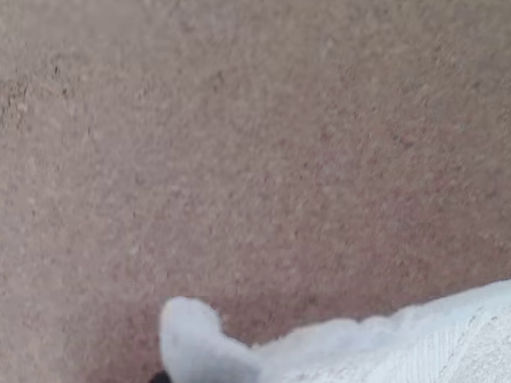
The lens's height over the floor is 18.0 centimeters.
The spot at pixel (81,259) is 0.0 centimeters above the floor.
